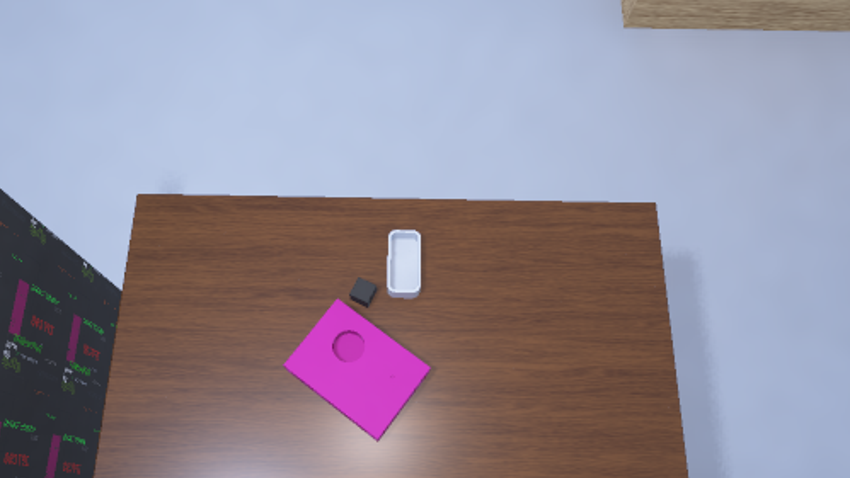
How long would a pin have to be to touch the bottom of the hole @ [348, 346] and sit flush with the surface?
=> Roughly 0.02 metres
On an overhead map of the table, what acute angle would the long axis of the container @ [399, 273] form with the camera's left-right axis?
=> Roughly 90 degrees
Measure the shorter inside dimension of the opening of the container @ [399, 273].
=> Roughly 0.04 metres
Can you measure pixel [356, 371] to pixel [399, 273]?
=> Roughly 0.15 metres
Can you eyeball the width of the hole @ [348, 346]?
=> Roughly 0.04 metres
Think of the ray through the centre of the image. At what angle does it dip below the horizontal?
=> Roughly 69 degrees
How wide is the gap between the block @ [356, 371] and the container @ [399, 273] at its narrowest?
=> Roughly 0.05 metres
